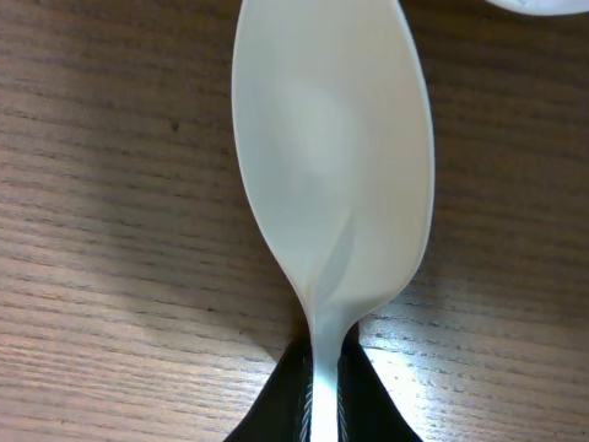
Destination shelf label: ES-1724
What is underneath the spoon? A brown wood-grain surface
Say which is nearer to the lens: pixel (58, 291) or pixel (182, 39). pixel (182, 39)
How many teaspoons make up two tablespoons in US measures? Six teaspoons
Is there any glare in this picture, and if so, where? Yes, a bright reflection at the lower right
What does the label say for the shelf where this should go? The shelf label is ES-1724.
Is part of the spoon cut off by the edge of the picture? Yes, it is
how far away is pixel (7, 296) from the camera in this shot
(in centimeters) Number only. 9.7
I'd like the distance from the camera to the white plastic spoon @ (333, 160). (in centimeters) Number only. 7.6
